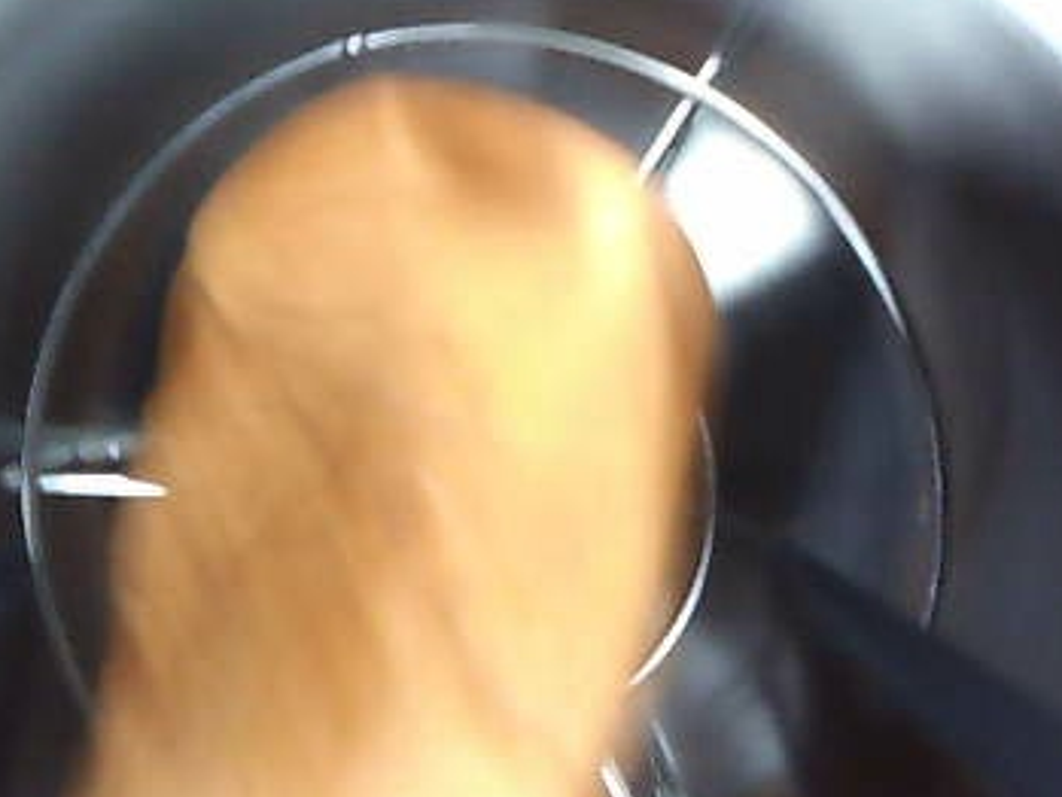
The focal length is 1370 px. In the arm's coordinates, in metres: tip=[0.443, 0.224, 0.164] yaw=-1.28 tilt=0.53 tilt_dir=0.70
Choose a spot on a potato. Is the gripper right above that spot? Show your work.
Potato: at (403, 542)
Spot straight below the gripper: (407, 595)
Error right in the picture ≈ 0.003 m
Error up in the picture ≈ 0.006 m
Picture right, in the arm's axes = (cos(yaw), sin(yaw)) = (cos(-1.28), sin(-1.28)) = (0.287, -0.958)
Picture up, in the arm's axes = (-sin(yaw), cos(yaw)) = (0.958, 0.287)
Move = error right · picture right + error up · picture up = 0.003 · (0.287, -0.958) + 0.006 · (0.958, 0.287) = (0.007, -0.001) m
New position = tip + move = (0.443, 0.224) + (0.007, -0.001) = (0.450, 0.223) m
Length of the move = √(0.007² + (-0.001)²) = 0.007 m
Lined up (within 0.02 m)? 0.007 < 0.02, so yes
